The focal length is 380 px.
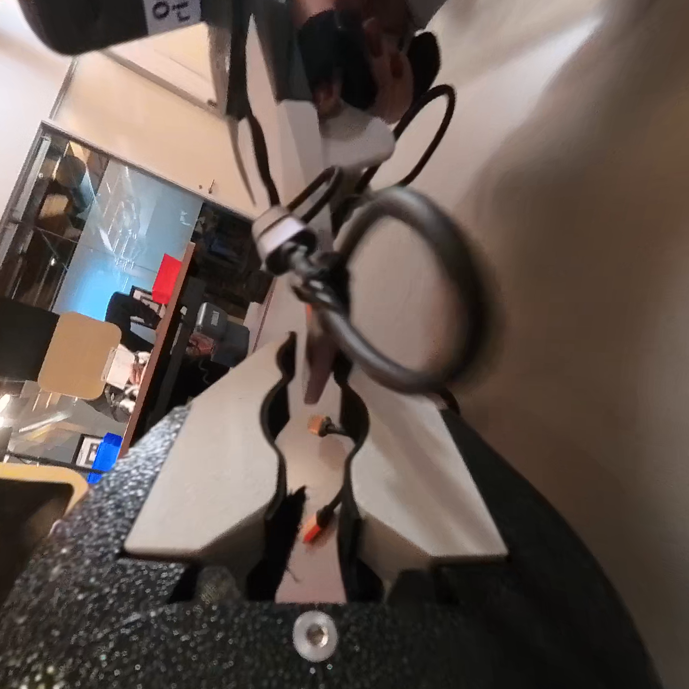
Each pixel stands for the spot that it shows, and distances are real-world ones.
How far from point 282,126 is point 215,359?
510mm

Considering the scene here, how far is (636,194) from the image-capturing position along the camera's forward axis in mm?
139

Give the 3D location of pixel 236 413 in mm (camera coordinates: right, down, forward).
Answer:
(-27, 17, 90)

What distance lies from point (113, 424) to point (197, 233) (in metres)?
2.142

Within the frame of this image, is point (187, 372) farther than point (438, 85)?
Yes

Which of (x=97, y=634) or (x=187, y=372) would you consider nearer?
(x=97, y=634)

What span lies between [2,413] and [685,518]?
192.0 cm

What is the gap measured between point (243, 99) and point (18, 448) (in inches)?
166.14

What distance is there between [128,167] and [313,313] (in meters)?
4.557

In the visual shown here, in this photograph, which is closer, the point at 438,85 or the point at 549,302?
the point at 549,302

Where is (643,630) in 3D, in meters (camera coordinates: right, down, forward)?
(0.071, 0.069, 0.093)

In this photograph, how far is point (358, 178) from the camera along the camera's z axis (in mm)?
186

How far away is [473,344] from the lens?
0.067 meters

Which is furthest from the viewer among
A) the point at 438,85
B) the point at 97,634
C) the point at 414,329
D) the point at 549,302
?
the point at 438,85

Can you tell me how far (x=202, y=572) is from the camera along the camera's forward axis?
0.182 feet

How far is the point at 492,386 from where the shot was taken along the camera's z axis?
15.9 cm

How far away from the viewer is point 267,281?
62.3 cm

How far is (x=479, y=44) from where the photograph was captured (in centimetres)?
27.2

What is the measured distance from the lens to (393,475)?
0.077 metres

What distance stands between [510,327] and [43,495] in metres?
0.521

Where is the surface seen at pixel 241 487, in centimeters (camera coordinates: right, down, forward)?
(-2.1, 2.8, 7.1)

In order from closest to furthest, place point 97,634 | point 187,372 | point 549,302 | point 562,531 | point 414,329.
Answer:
point 97,634 → point 562,531 → point 549,302 → point 414,329 → point 187,372

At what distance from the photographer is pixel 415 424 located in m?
0.091
